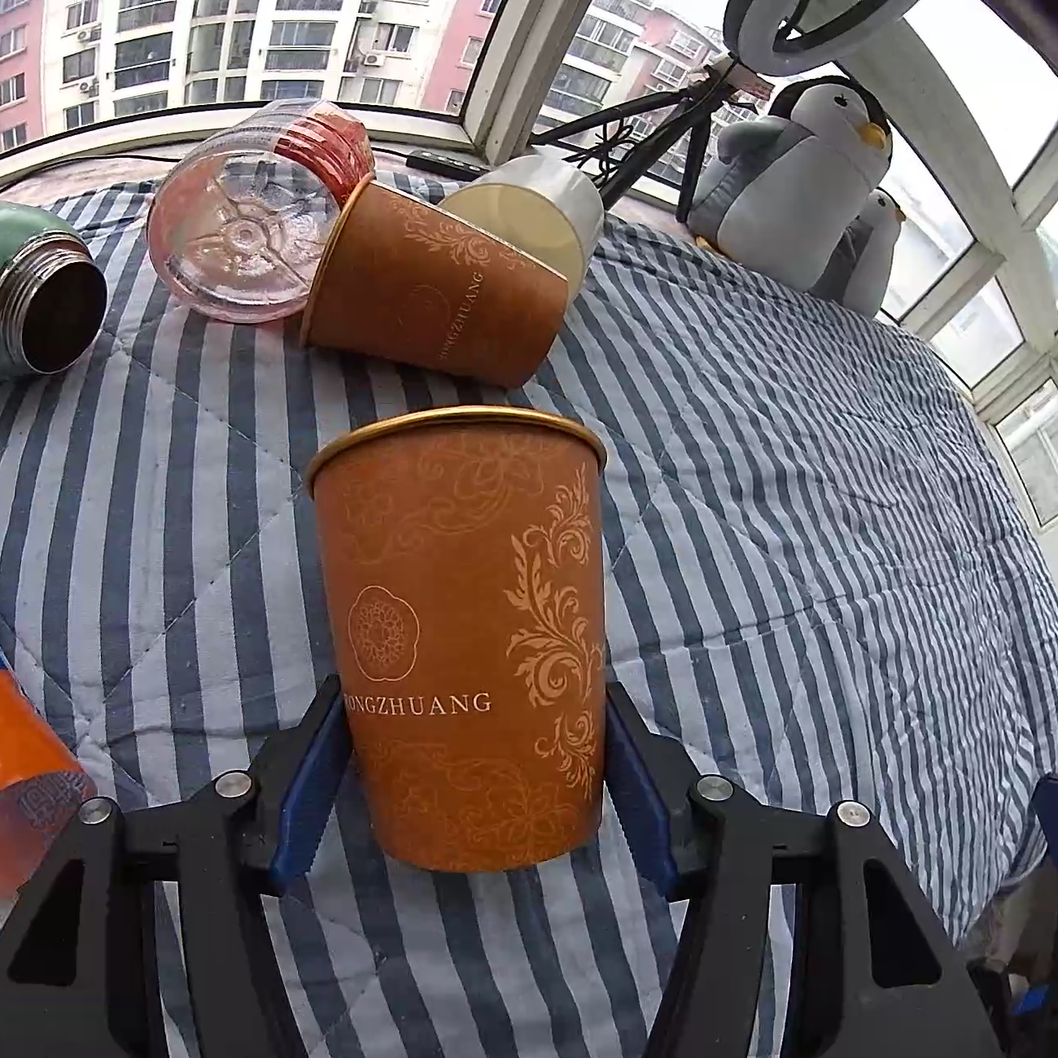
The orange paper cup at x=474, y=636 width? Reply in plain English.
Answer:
Measured across, the orange paper cup at x=474, y=636 comes to 2.1 inches.
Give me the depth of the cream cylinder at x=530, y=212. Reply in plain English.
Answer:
The camera sees the cream cylinder at x=530, y=212 at a depth of 6.5 inches.
